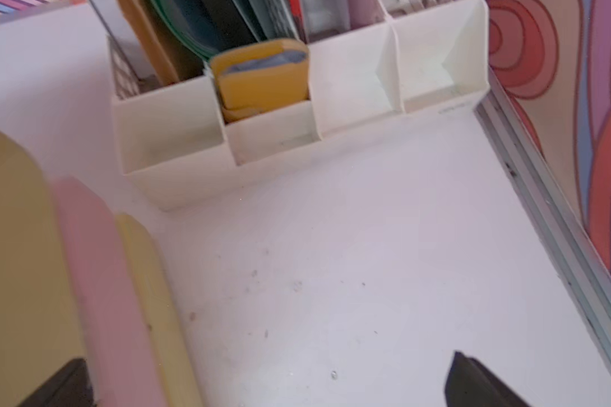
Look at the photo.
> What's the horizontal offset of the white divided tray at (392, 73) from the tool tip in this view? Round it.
right by 11 centimetres
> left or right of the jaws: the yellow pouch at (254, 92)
left
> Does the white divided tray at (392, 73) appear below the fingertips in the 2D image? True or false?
false
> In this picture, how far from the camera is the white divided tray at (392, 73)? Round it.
35 centimetres
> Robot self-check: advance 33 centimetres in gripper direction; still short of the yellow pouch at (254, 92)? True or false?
false
